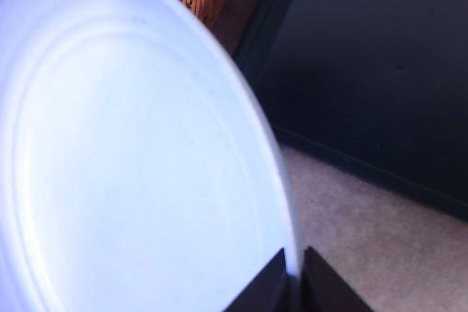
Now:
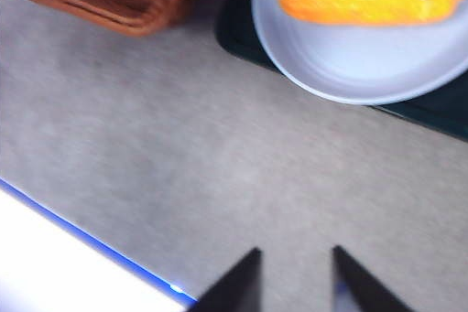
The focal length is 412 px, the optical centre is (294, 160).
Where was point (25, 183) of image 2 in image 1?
hidden
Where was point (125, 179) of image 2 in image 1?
hidden
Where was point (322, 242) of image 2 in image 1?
out of view
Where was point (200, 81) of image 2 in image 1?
hidden
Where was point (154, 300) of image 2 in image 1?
out of view
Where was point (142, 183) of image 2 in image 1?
hidden
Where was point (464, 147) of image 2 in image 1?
out of view
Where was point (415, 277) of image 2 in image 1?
out of view
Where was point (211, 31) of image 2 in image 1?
hidden
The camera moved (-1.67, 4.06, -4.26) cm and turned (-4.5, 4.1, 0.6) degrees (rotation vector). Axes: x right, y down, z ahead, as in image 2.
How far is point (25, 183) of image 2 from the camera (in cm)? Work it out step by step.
Same point in image 1: hidden, so can't triangulate
Depth ≈ 42.0 cm
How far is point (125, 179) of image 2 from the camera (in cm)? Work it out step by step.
Same point in image 1: hidden, so can't triangulate
Depth ≈ 38.5 cm
